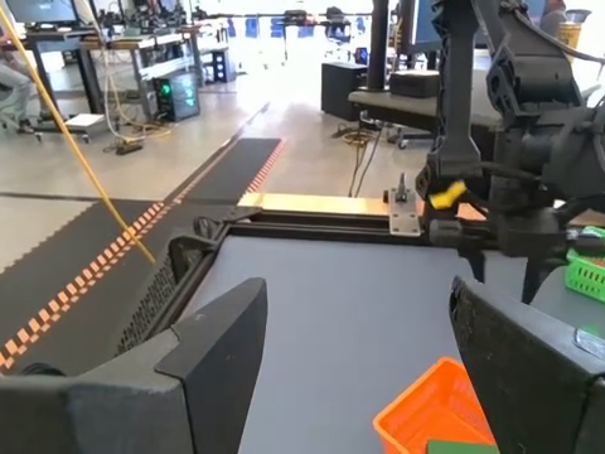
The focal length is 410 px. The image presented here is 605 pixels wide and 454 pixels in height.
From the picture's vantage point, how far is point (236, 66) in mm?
5529

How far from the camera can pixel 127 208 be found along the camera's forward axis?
2.710 metres

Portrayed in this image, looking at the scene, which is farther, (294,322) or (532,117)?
(294,322)

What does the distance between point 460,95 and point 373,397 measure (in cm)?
42.7

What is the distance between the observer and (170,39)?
4.598 meters

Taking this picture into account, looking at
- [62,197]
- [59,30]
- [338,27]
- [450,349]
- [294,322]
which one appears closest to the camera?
[450,349]

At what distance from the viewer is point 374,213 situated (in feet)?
2.493

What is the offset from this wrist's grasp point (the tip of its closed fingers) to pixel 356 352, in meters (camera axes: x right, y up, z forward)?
(0.050, -0.129, 0.373)

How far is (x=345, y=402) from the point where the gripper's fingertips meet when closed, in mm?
354

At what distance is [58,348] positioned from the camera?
5.351 feet

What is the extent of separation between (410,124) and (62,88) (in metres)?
4.601

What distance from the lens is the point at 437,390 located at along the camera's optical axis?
392 millimetres

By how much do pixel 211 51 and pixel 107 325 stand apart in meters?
4.457

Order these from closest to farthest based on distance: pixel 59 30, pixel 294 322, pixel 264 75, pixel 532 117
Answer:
pixel 532 117 < pixel 294 322 < pixel 59 30 < pixel 264 75

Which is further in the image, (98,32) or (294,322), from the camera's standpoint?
(98,32)

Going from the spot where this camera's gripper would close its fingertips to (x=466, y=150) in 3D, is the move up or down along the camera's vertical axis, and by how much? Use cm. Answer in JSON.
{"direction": "up", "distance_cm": 13.1}

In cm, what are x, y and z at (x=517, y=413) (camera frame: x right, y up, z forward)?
(4.0, -3.5, 7.3)

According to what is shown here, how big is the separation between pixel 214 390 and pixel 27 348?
6.399ft

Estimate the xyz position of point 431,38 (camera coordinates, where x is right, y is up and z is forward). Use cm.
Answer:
(28.1, 40.8, 87.2)

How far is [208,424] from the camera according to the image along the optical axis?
0.070 meters

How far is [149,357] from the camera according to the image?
0.067 m

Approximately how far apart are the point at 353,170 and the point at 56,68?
340.1 centimetres

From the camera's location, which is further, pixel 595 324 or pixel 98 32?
pixel 98 32

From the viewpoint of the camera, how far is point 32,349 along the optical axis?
1.632 metres

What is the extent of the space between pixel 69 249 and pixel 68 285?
1.206 feet

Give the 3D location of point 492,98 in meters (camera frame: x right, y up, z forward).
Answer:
(0.205, 0.138, 0.431)

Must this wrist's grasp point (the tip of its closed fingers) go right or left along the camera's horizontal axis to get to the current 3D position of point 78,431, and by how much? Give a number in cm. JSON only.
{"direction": "left", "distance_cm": 3.7}
